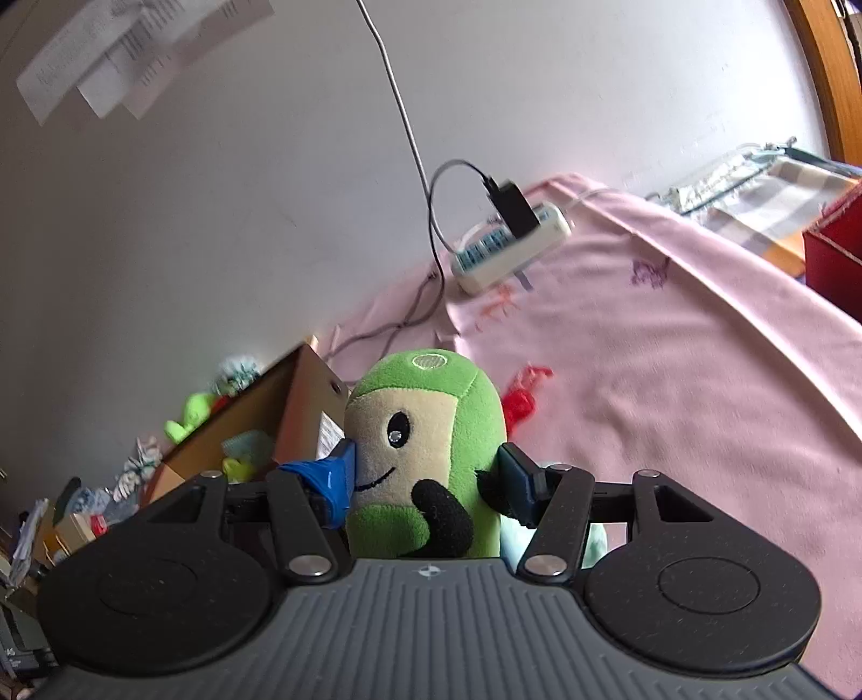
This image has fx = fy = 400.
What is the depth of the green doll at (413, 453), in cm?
12.4
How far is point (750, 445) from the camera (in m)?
0.180
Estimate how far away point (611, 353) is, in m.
0.313
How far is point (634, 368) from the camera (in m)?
0.286
